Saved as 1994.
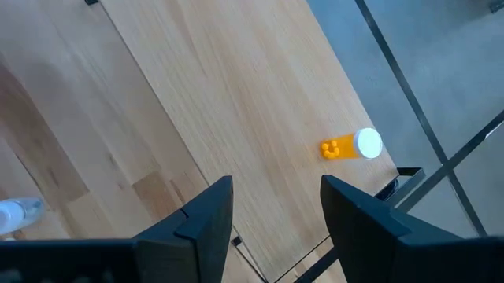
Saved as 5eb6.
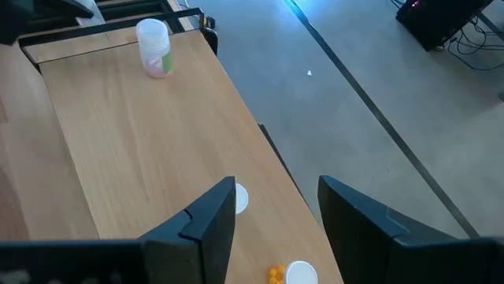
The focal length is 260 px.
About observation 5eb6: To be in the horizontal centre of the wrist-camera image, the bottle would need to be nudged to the right.
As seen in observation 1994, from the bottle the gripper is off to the right.
